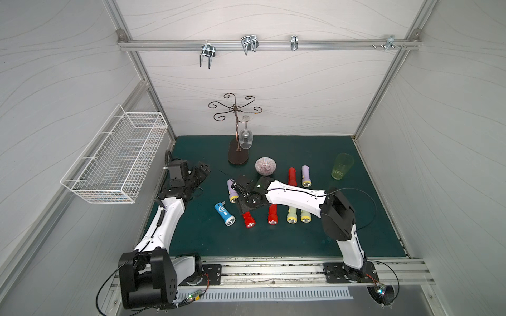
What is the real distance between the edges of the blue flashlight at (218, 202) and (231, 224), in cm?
12.2
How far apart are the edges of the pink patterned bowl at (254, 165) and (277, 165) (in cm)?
12.4
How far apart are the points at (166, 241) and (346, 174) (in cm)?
89.9
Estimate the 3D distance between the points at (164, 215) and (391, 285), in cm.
85.5
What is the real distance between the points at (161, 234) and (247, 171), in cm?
67.0
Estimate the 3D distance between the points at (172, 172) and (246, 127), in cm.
38.6
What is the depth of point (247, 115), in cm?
85.7
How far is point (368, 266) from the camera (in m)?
0.774
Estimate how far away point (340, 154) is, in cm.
96.6
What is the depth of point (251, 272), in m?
0.763
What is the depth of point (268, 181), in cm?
63.6
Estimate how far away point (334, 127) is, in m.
1.214
